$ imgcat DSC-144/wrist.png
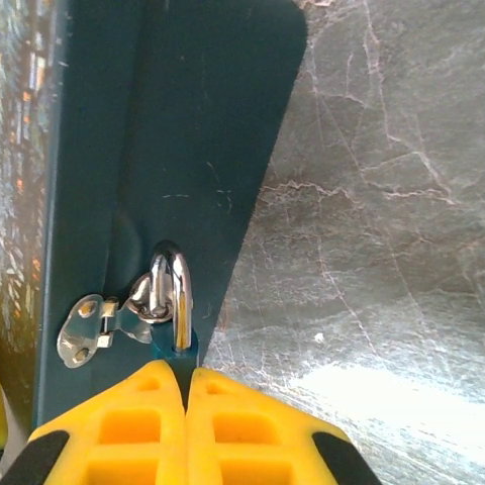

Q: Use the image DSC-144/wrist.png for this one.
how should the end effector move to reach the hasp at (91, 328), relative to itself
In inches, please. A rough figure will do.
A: Left: 1 in, up: 0 in, forward: 1 in.
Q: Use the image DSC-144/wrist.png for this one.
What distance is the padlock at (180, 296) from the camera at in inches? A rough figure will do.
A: 4 in.
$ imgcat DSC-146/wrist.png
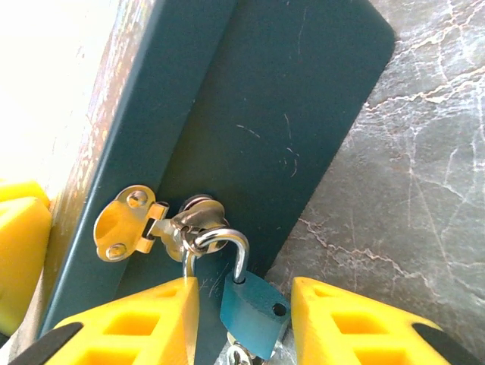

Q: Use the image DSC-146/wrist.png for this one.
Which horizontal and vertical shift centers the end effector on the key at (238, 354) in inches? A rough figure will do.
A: Left: 0 in, down: 2 in.
